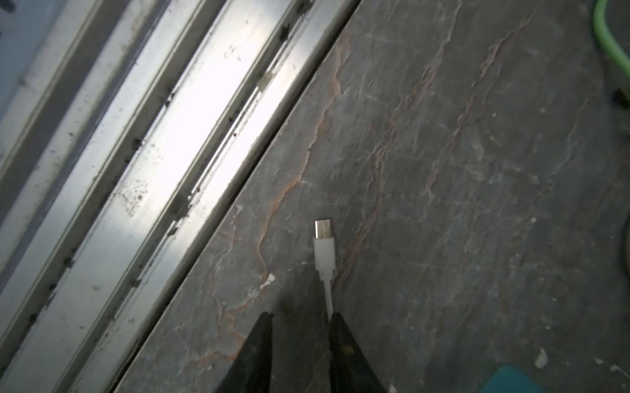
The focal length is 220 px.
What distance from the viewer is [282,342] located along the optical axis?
0.110 m

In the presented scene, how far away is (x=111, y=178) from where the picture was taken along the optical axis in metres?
0.099

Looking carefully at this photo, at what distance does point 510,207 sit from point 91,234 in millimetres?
204

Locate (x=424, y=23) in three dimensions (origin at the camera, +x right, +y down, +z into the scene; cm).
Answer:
(5.5, -7.4, 10.0)

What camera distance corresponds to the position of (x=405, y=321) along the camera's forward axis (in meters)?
0.115

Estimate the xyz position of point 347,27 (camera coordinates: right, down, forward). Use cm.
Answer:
(2.0, -7.1, 9.8)

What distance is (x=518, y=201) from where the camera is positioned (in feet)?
0.373

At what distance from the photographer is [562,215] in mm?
117

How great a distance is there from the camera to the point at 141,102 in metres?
0.096

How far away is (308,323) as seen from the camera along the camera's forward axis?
0.111m

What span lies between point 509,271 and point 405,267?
59 millimetres

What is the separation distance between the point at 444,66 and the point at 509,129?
4.5cm

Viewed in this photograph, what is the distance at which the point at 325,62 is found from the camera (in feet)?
0.325

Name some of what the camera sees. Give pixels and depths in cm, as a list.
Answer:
- metal rail (154, 170): 9.9 cm

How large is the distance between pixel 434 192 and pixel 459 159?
2.0 centimetres
